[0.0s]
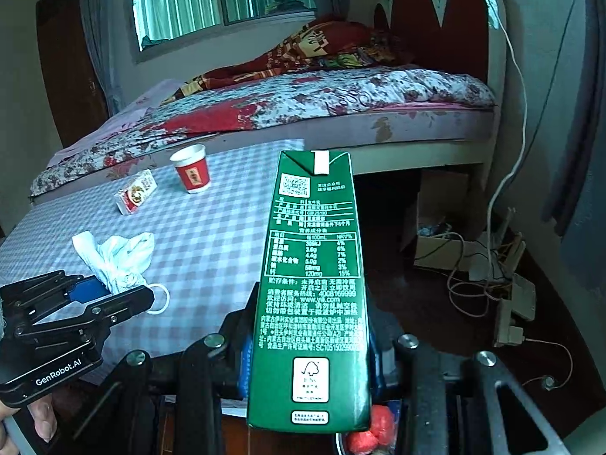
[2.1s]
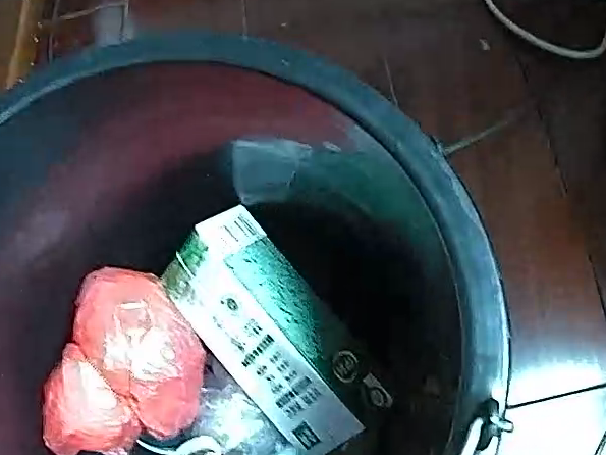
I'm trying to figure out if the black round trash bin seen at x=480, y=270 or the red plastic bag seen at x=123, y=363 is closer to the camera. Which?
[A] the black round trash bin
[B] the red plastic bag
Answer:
A
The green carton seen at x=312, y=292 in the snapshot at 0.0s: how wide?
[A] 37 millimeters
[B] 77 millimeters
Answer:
A
